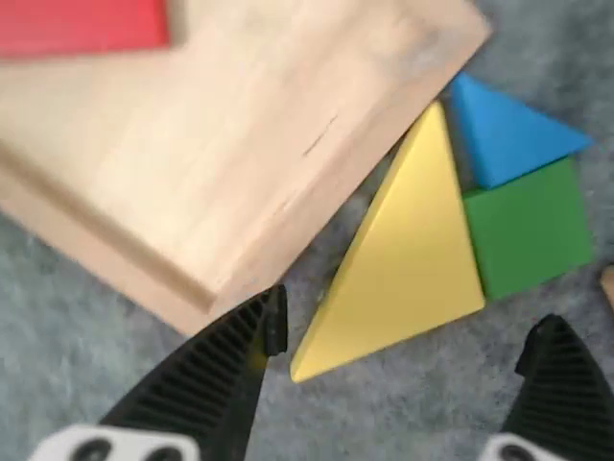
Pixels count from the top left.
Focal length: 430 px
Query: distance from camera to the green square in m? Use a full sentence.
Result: From the viewpoint of this photo, the green square is 0.136 m away.
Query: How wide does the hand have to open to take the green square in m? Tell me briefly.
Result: The green square has a width of 0.036 m.
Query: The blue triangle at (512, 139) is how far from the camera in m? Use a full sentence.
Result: In this image, the depth of the blue triangle at (512, 139) is roughly 0.128 m.
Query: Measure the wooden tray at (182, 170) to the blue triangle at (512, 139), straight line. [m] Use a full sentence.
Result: The real-world distance between the wooden tray at (182, 170) and the blue triangle at (512, 139) is approximately 0.098 m.
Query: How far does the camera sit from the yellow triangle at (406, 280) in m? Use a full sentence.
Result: Looking through the camera, the yellow triangle at (406, 280) is about 0.137 m away.
